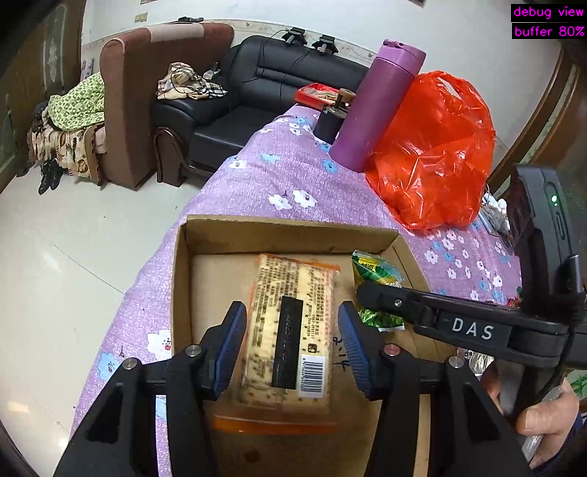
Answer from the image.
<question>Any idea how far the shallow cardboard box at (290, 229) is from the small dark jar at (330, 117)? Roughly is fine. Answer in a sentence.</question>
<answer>The real-world distance between the shallow cardboard box at (290, 229) and the small dark jar at (330, 117) is approximately 263 millimetres.</answer>
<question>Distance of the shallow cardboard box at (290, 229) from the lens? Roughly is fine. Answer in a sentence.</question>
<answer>Looking through the camera, the shallow cardboard box at (290, 229) is about 172 millimetres away.</answer>
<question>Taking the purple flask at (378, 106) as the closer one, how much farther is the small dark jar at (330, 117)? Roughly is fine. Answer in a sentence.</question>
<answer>The difference in camera distance, the small dark jar at (330, 117) minus the purple flask at (378, 106), is 80 millimetres.</answer>
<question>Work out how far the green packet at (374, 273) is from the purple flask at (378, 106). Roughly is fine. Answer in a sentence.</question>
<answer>The green packet at (374, 273) and the purple flask at (378, 106) are 232 millimetres apart.</answer>
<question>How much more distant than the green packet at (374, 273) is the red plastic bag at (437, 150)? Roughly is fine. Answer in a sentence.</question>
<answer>Behind the green packet at (374, 273), at a greater camera distance, sits the red plastic bag at (437, 150), by 87 millimetres.</answer>
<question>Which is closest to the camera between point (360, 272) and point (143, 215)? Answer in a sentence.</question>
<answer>Checking point (360, 272) against point (143, 215), the one with less depth is point (360, 272).</answer>
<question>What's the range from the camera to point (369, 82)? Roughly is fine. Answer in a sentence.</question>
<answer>Point (369, 82) sits 233 millimetres from the camera.</answer>
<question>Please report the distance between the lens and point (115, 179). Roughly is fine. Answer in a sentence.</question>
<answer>The camera's distance to point (115, 179) comes out to 1032 millimetres.</answer>
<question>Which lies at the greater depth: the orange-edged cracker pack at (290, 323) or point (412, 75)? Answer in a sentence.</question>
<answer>Between the orange-edged cracker pack at (290, 323) and point (412, 75), the greater distance from the camera belongs to point (412, 75).</answer>
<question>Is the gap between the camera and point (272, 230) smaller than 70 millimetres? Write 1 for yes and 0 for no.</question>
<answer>0</answer>
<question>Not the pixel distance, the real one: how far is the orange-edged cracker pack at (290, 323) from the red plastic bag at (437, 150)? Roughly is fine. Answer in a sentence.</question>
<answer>In the real scene, the orange-edged cracker pack at (290, 323) and the red plastic bag at (437, 150) are separated by 306 millimetres, point to point.</answer>
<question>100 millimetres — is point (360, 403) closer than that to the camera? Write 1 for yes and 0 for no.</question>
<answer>0</answer>
